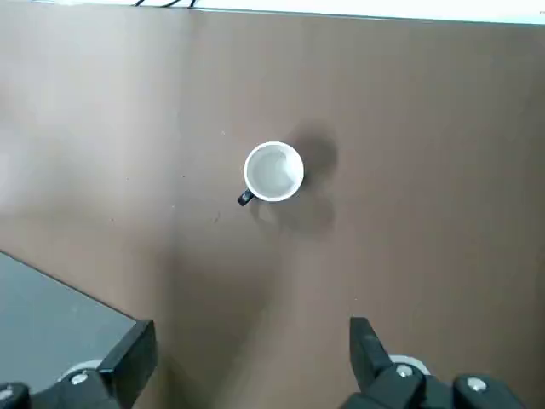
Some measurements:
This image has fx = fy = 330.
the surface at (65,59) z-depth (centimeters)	59
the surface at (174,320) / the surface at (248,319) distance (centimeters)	14
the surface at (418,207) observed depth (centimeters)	62
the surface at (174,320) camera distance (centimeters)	62
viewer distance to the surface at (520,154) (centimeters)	62
